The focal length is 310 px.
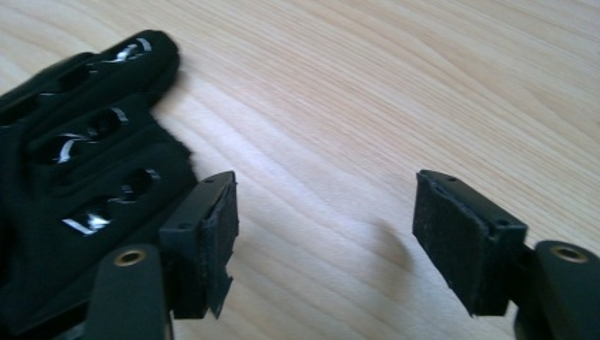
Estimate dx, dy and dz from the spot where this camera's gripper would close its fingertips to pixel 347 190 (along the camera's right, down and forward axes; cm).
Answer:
(1.0, 0.2, 1.0)

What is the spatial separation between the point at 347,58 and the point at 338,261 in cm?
10.4

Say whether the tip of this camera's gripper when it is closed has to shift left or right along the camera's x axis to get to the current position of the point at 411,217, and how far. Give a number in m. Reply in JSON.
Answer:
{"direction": "right", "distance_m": 0.034}

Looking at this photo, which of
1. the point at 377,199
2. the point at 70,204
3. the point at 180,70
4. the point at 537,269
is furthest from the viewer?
the point at 180,70

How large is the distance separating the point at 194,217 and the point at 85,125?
78mm

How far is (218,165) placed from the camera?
4.91 inches

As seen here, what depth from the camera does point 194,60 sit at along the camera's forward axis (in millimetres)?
153

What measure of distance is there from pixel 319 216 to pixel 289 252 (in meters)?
0.018

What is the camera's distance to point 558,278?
5.5 cm

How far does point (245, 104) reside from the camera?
0.141 m

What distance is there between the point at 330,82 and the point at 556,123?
0.109 meters

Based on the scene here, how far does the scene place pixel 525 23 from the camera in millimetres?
182

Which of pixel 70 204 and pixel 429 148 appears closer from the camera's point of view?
pixel 70 204

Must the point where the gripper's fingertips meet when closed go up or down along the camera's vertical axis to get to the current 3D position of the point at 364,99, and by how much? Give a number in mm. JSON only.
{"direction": "up", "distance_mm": 40}

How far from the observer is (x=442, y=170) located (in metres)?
0.129

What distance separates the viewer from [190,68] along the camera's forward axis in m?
0.150

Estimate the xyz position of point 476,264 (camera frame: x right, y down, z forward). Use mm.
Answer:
(39, 21, 67)

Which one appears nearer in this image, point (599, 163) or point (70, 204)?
point (70, 204)

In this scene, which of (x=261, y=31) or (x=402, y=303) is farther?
(x=261, y=31)

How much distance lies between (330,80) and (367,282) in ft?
0.311

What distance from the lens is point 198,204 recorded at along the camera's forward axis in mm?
74

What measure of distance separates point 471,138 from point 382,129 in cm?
4.1

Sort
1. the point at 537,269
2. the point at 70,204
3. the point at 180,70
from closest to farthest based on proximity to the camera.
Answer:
1. the point at 537,269
2. the point at 70,204
3. the point at 180,70

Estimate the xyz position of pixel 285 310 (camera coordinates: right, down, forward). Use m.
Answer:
(-0.005, 0.046, 0.100)

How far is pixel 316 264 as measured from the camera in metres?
0.108

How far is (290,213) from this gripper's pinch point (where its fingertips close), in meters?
0.016

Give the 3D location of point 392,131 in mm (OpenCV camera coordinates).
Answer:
(42, -17, 138)
